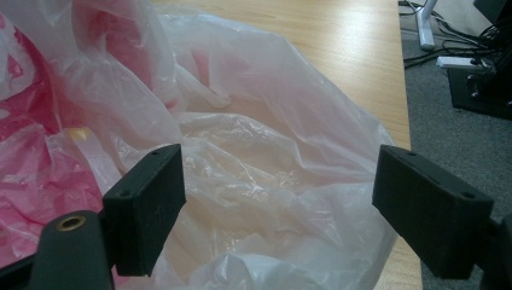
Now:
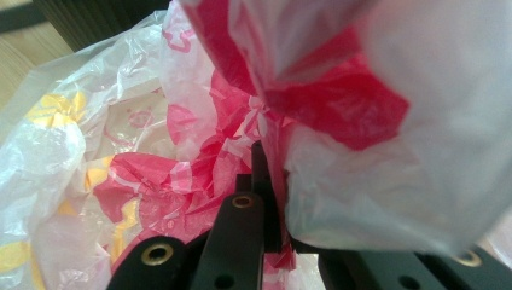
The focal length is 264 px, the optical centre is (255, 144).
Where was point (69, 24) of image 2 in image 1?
out of view
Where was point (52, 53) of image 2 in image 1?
out of view
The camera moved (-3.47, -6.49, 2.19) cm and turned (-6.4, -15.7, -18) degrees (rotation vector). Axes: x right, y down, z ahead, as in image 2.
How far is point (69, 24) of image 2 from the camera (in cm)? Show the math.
Match in image 1: out of view, so can't triangulate
Depth ~ 21.8 cm
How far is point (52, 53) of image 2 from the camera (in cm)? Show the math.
Match in image 1: out of view, so can't triangulate
Depth ~ 26.5 cm
